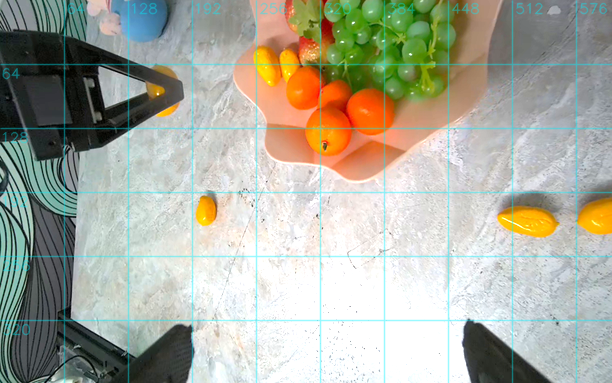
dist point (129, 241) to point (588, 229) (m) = 0.62
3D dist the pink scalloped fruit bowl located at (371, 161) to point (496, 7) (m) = 0.14
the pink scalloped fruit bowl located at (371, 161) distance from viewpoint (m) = 0.24
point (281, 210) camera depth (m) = 0.35
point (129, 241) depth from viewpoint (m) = 0.52
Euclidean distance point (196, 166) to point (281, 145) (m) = 0.21
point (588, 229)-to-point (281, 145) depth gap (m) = 0.09
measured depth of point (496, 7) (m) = 0.18
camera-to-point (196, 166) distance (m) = 0.43
